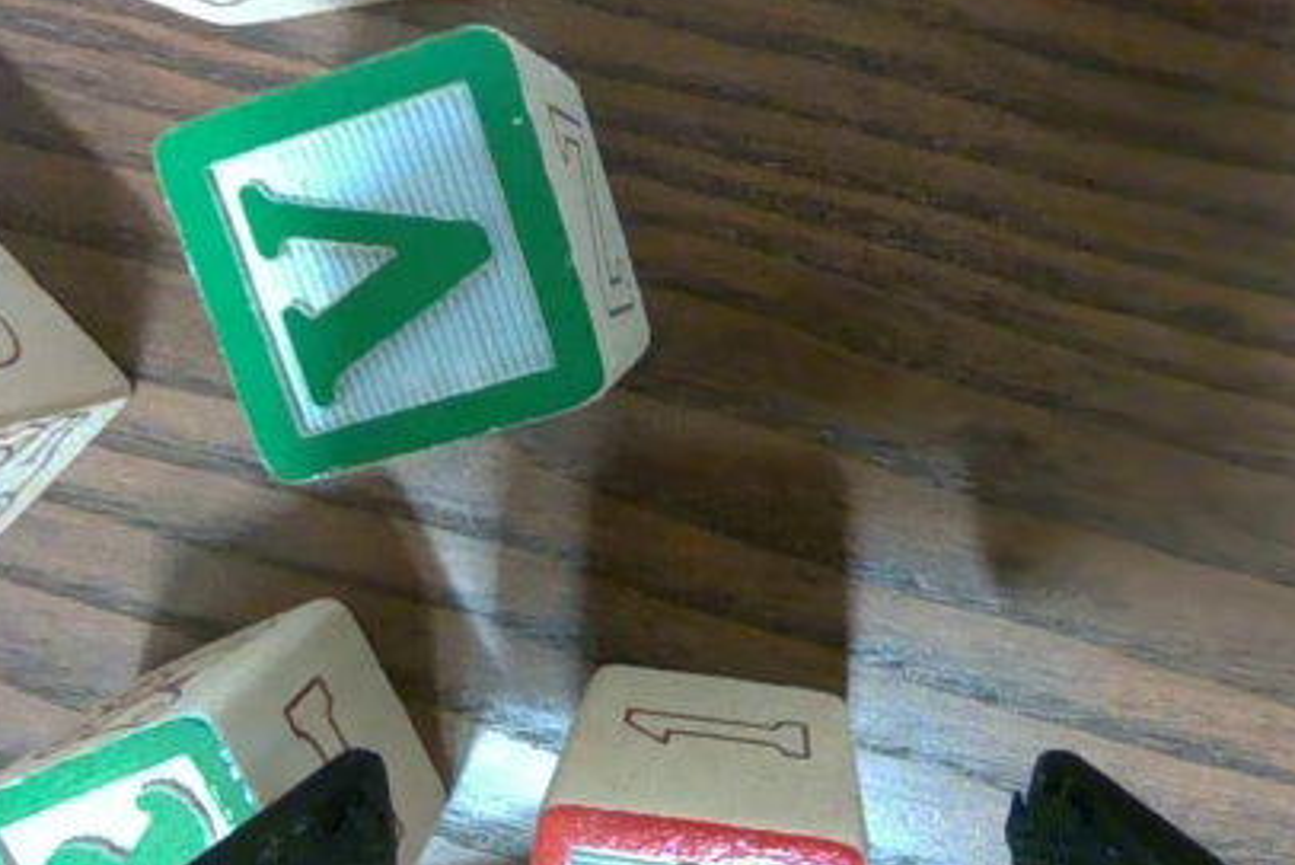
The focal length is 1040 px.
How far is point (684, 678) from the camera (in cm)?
11.5
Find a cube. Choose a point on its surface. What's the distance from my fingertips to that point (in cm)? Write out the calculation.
Where the fingertips would meet: at (685, 815), depth ≈ 9.5 cm
Cube: at (387, 193), depth ≈ 8.0 cm
Forward = object depth − fingertip depth = 8.0 − 9.5 = -1.5 cm
Right of the fingertips ≈ -2.3 cm
Down from the fingertips ≈ -5.3 cm
Total distance = √(forward² + right² + down²) = √((-1.5)² + (-2.3)² + (-5.3)²) = 6.0 cm
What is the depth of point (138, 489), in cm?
11.9
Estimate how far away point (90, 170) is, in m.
0.112
